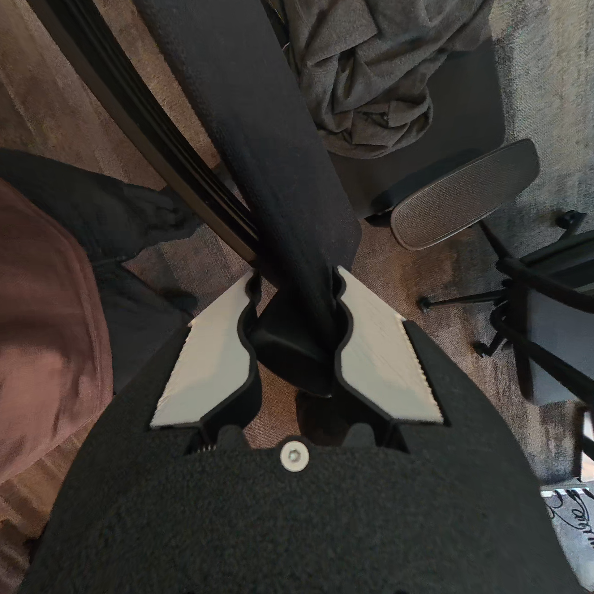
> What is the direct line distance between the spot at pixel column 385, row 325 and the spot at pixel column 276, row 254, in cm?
5.3 cm.
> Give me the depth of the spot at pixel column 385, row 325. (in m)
0.093 m.
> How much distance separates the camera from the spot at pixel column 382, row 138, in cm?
48.8 cm.
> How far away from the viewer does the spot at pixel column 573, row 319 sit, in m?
0.662 m.
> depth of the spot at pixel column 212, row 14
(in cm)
8.8 cm.
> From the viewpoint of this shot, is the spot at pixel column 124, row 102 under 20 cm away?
Yes.
